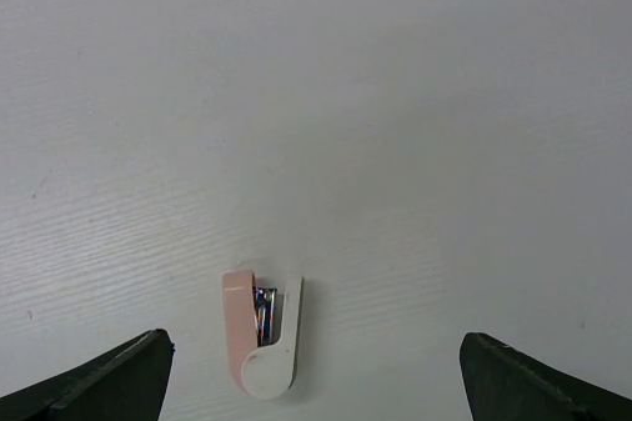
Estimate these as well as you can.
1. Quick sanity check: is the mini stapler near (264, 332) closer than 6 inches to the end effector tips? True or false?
True.
